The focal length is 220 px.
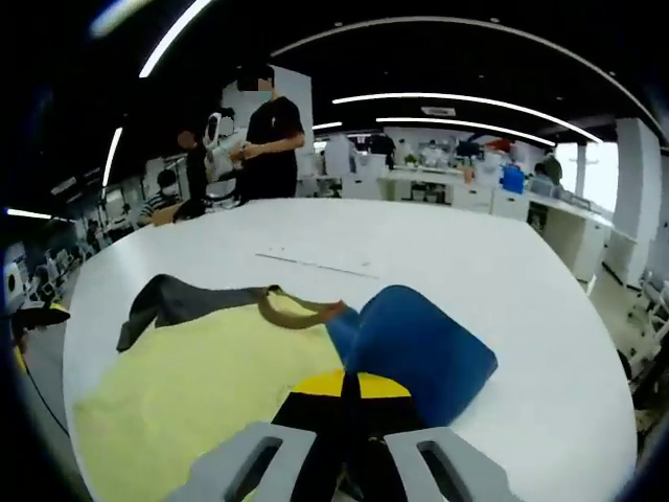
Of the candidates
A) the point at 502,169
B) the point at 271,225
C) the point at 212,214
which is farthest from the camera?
the point at 502,169

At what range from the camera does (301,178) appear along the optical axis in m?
2.512

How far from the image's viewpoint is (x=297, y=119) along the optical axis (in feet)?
3.458

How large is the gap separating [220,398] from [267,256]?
1.129 feet

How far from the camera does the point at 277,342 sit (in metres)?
0.242

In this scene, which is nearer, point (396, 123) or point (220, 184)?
point (220, 184)

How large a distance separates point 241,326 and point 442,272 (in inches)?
13.34

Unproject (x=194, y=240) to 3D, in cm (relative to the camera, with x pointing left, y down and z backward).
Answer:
(52.9, -10.2, -64.5)

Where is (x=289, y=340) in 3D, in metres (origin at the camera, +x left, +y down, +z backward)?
(0.066, 0.083, -0.244)

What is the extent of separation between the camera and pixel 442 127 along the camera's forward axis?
4740 millimetres

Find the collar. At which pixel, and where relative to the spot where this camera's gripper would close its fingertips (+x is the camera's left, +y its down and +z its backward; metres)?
(298, 311), offset (0.074, 0.001, -0.159)

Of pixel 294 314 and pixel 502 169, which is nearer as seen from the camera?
pixel 294 314

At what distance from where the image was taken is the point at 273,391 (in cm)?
18.3

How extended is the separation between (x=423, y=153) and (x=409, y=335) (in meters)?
5.853

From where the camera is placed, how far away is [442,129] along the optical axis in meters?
4.714

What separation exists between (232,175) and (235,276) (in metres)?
1.294

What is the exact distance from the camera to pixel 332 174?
2314 mm

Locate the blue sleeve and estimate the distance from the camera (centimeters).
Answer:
(418, 350), 12.5 centimeters

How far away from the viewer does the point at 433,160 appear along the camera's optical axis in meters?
4.779
